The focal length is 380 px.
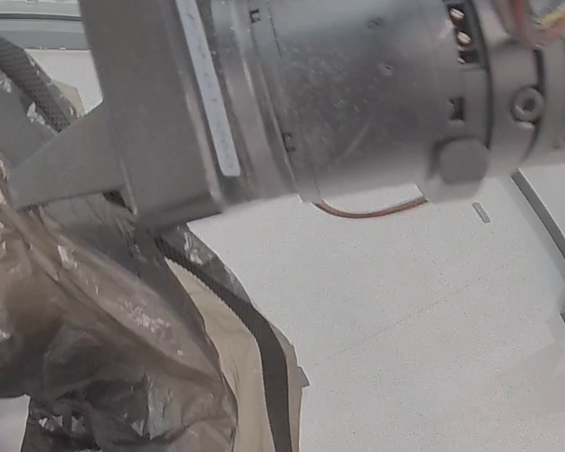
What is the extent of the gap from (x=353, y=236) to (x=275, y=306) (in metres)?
0.372

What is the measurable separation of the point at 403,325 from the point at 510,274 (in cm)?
92.5

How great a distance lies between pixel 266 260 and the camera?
2.431 feet

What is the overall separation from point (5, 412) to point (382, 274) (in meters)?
0.845

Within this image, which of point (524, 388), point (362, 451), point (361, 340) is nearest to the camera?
point (362, 451)

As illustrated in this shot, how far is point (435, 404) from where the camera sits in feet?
2.459

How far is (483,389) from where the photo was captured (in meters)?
0.892

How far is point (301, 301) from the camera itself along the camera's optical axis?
0.721 m

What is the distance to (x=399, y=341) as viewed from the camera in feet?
2.671

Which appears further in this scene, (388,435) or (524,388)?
(524,388)

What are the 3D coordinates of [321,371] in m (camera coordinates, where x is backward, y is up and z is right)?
(-0.636, -0.253, 0.075)

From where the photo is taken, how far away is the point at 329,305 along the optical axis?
75.9 centimetres

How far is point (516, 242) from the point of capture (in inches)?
70.94

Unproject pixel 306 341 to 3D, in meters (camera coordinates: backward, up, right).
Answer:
(-0.664, -0.205, 0.046)

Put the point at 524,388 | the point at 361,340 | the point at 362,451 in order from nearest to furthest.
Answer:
the point at 362,451 < the point at 361,340 < the point at 524,388

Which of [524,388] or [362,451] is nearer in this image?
[362,451]

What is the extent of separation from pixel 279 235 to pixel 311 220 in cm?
12.7

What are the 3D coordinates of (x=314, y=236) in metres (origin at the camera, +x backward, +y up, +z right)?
(-0.876, -0.024, 0.073)

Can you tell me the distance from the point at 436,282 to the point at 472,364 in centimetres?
25.5

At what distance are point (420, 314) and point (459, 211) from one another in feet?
2.608

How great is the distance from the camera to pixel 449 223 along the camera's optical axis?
1.410 meters

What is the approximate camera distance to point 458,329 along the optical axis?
0.991 m
